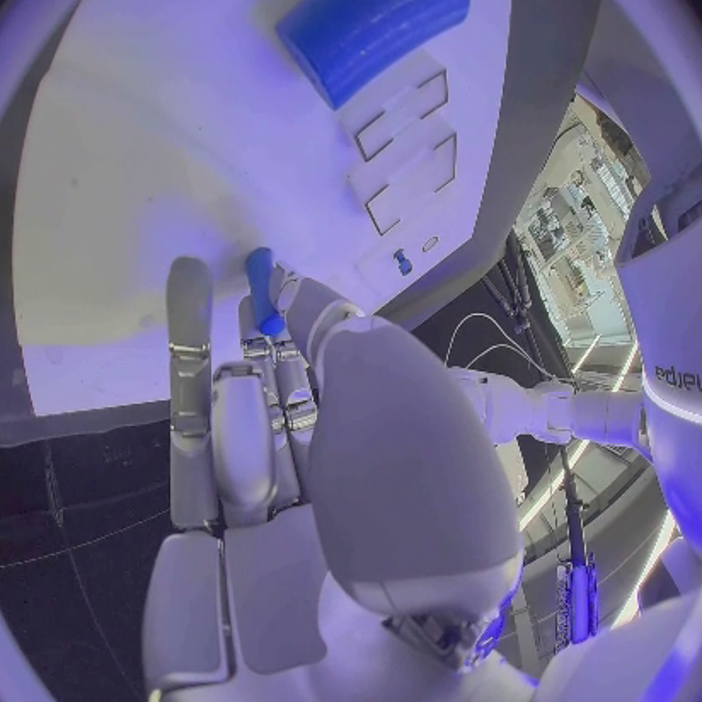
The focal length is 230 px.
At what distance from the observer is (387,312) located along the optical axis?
0.409 metres

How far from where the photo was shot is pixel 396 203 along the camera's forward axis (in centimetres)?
13.7

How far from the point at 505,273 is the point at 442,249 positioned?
586 mm

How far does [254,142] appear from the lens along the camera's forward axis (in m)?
0.080

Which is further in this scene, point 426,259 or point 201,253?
point 426,259

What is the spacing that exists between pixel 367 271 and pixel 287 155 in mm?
149

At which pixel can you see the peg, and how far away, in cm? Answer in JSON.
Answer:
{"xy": [261, 270], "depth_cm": 12.2}

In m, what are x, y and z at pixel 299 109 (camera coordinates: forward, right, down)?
(0.079, -0.022, -0.085)

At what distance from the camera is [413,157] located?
11.4cm

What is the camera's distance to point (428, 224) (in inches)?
8.32

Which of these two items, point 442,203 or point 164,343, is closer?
point 164,343

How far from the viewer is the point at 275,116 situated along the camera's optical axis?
7.6cm

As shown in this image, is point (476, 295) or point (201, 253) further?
point (476, 295)

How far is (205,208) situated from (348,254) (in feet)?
0.402

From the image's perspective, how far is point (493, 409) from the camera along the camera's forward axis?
1.168 feet

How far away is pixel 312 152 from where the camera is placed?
0.330ft

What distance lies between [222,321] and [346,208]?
0.118m

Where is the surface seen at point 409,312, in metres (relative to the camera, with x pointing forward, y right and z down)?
(0.507, 0.132, -0.069)
